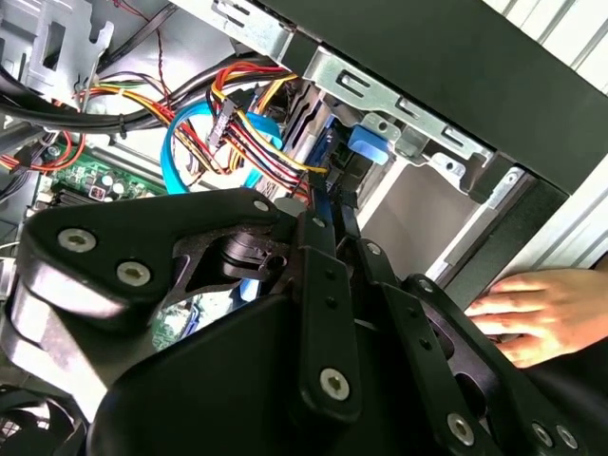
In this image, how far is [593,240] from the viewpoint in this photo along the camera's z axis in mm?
386

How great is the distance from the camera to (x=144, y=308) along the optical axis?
6.7cm

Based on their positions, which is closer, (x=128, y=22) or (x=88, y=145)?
(x=128, y=22)

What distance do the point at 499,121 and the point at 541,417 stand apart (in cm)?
10.1

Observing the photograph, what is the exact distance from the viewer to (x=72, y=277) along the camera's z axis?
0.206 feet

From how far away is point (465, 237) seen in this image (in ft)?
0.555

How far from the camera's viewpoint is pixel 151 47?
0.264m

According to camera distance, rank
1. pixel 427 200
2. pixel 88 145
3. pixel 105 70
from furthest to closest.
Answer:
pixel 88 145 → pixel 105 70 → pixel 427 200

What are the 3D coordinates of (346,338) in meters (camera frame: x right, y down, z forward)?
(0.009, 0.023, 0.075)

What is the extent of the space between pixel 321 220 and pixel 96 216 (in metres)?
0.069

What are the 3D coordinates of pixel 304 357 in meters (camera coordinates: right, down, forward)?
(0.000, 0.023, 0.067)

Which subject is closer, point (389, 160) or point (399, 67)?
point (399, 67)

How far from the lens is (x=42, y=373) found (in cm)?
7.6

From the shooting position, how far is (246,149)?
167 mm

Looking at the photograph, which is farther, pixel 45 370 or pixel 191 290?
pixel 191 290

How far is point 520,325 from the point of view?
380 mm

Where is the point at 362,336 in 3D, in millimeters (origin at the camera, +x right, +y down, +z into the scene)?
(14, 26, 89)

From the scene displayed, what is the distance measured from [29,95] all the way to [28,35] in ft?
0.321

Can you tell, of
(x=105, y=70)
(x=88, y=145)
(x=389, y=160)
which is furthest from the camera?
(x=88, y=145)

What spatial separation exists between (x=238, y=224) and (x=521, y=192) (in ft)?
0.402

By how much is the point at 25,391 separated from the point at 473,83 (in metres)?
0.420

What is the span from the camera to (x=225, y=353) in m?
0.069

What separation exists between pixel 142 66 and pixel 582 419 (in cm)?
56.7
